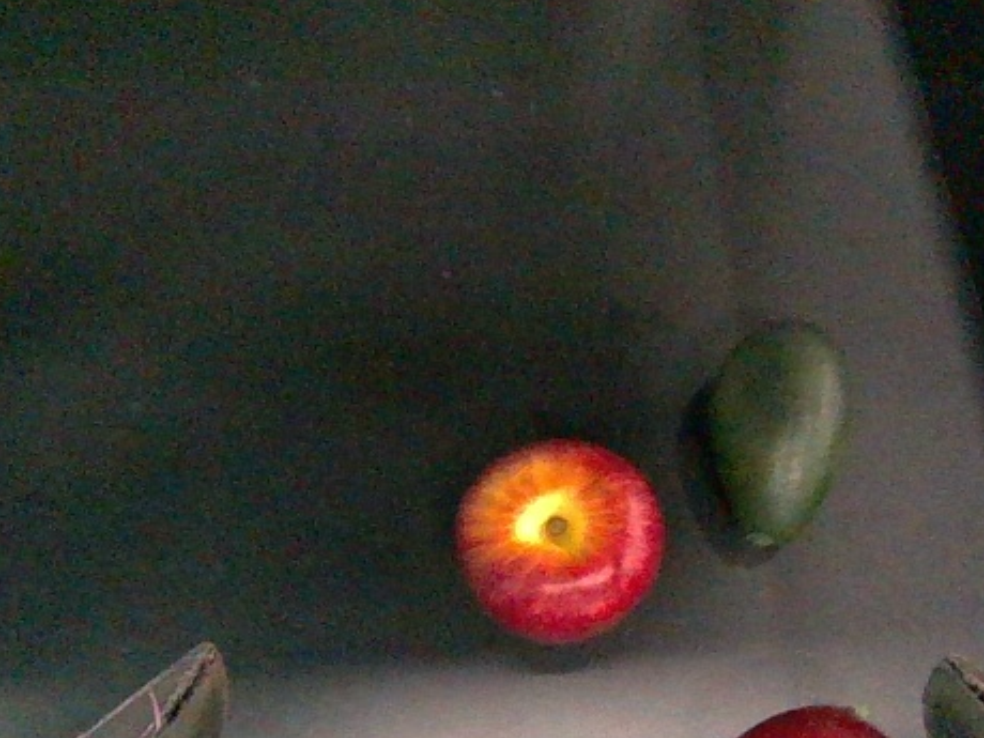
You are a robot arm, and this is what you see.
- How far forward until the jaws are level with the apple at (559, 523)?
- 0.174 m
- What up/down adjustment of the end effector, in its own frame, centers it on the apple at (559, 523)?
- down by 0.087 m
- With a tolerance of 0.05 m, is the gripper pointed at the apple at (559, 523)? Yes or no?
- no
